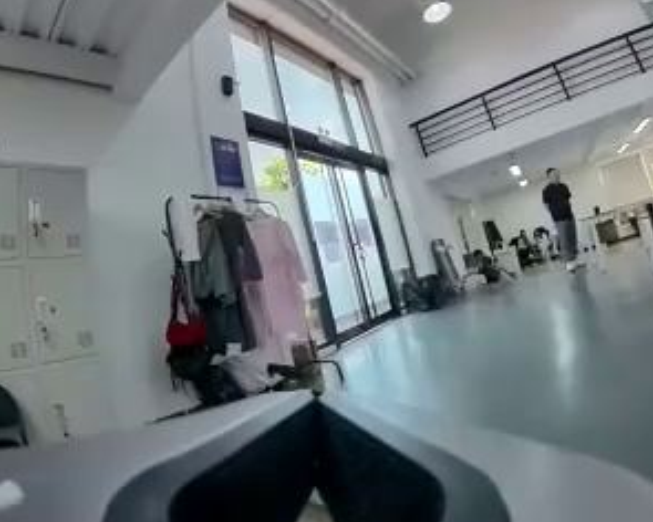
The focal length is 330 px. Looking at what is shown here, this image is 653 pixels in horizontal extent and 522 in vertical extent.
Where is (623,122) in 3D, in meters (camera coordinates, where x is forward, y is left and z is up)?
(4.754, -5.601, 2.474)

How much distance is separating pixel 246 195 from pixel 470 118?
207.97 inches

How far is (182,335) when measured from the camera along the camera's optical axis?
180.9 cm

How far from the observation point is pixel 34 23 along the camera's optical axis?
1.35 m

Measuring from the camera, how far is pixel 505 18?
511.8 cm

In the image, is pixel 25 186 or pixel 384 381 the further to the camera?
pixel 384 381

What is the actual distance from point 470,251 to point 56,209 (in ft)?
23.59

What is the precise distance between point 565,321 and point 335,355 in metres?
2.17

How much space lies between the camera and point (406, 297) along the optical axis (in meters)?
5.13

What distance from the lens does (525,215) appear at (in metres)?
6.56

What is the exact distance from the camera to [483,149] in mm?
5915

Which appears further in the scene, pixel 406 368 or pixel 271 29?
pixel 271 29

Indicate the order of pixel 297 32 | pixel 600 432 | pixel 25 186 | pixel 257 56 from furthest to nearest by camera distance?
pixel 297 32 → pixel 257 56 → pixel 25 186 → pixel 600 432

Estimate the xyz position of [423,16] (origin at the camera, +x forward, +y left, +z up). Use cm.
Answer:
(527.9, -188.3, 461.3)

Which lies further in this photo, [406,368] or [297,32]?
[297,32]

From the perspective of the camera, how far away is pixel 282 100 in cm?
393.8

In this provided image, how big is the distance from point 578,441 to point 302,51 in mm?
5643

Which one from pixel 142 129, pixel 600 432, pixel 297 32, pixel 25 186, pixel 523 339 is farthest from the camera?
pixel 297 32

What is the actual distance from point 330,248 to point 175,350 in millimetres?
2584

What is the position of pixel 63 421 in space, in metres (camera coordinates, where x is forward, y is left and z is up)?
(1.121, 1.086, -0.692)

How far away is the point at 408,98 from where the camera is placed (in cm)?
660.6

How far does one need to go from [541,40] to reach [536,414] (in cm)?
669.5

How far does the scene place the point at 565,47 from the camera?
4647 mm
